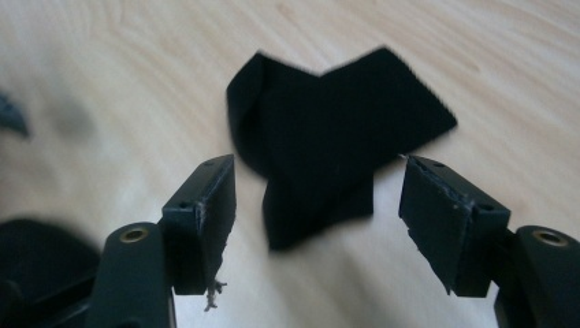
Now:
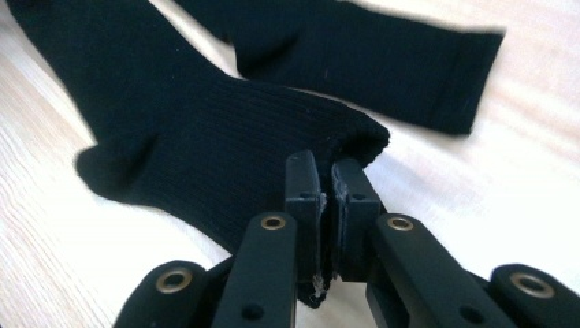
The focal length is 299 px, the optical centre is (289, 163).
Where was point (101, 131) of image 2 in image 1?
out of view
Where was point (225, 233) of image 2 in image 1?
out of view
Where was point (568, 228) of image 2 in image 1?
out of view
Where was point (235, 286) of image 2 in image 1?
on the gripper
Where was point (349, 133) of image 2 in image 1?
moved
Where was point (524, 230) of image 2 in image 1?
out of view
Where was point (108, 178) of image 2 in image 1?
out of view
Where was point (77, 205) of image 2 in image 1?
out of view
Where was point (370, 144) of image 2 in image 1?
moved
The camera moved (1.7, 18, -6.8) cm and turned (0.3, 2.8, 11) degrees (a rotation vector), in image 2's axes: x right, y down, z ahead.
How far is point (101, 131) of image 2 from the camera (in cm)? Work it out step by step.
In image 1: out of view, so can't triangulate
Depth by eye ≈ 17.2 cm
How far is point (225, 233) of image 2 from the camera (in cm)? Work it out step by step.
In image 1: out of view, so can't triangulate
Depth by eye ≈ 11.5 cm
